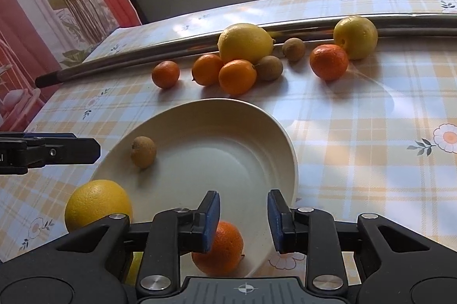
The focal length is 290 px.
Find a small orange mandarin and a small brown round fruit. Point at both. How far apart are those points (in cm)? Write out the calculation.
Small orange mandarin: pixel (223, 250), depth ≈ 13.4 cm
Small brown round fruit: pixel (143, 152), depth ≈ 27.0 cm
Offset in the image plane ≈ 9.3 cm
Depth offset = 27.0 − 13.4 = 13.6 cm
Distance = √(offset in the image plane² + depth offset²) = √(9.3² + 13.6²) = 16.5 cm
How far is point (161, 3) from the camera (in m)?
1.675
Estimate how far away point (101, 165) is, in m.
0.268
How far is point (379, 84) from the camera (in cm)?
26.0
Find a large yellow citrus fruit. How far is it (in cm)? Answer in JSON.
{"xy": [98, 204], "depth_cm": 20.5}
